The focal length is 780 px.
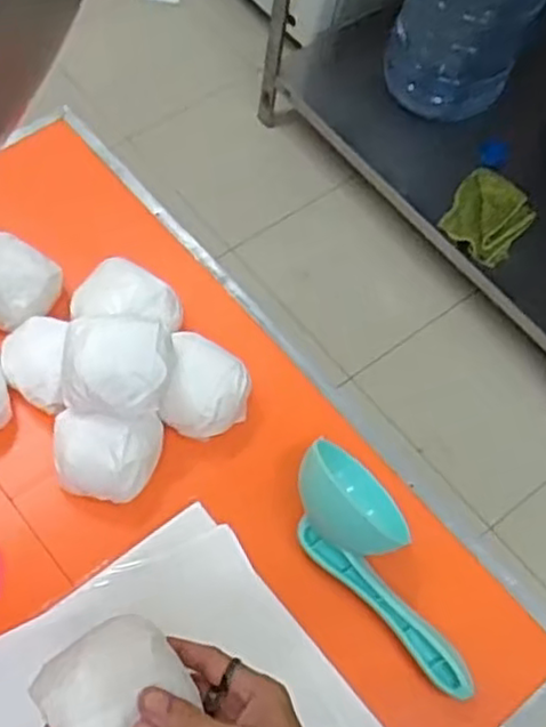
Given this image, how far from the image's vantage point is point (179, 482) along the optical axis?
618mm

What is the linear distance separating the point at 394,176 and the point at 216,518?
1.477m

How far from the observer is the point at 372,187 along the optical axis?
1765 millimetres

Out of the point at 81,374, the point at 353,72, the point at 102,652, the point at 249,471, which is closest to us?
the point at 102,652

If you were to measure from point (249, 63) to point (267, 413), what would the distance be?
1.454 meters

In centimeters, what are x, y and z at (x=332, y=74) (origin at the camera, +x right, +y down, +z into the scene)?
(13.7, -67.5, 191.2)

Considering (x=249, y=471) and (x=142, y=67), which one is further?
(x=142, y=67)

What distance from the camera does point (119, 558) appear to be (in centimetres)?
57.5

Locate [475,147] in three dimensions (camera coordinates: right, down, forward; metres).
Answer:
(0.435, -0.462, 1.771)

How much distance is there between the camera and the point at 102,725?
37.5cm

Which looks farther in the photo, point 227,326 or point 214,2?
point 214,2

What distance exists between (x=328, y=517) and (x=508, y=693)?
7.14 inches

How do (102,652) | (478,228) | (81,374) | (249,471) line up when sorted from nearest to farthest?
1. (102,652)
2. (81,374)
3. (249,471)
4. (478,228)

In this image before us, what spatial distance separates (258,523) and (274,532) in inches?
0.57

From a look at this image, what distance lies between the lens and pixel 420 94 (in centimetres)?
168.8

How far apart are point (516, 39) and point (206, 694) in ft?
4.888

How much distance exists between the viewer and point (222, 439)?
2.076ft

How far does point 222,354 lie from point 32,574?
22.5 centimetres

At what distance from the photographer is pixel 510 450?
1.639 metres

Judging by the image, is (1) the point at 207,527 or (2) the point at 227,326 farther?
(2) the point at 227,326

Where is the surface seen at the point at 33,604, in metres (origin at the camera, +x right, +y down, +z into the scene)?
(-0.180, 0.182, 0.561)

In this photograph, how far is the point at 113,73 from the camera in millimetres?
1902

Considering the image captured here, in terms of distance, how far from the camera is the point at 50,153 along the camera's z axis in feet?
2.506
